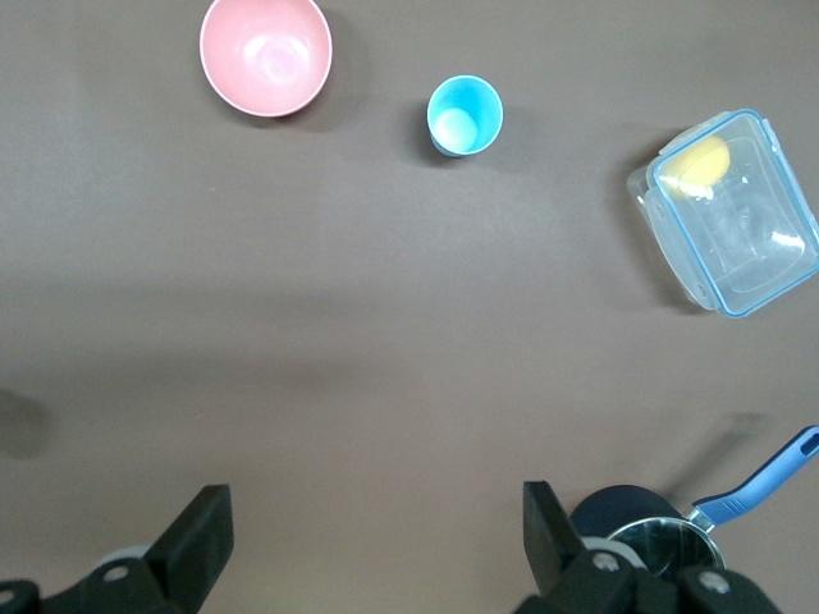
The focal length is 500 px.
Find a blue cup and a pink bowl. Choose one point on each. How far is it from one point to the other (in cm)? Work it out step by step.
Blue cup: at (465, 109), depth ≈ 56.1 cm
Pink bowl: at (265, 50), depth ≈ 53.8 cm
Offset across the image ≈ 22.8 cm
Depth offset = 56.1 − 53.8 = 2.3 cm
Distance = √(offset across the image² + depth offset²) = √(22.8² + 2.3²) = 22.9 cm
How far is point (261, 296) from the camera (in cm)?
58.7
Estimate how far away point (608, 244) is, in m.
0.594
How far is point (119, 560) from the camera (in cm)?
10.6
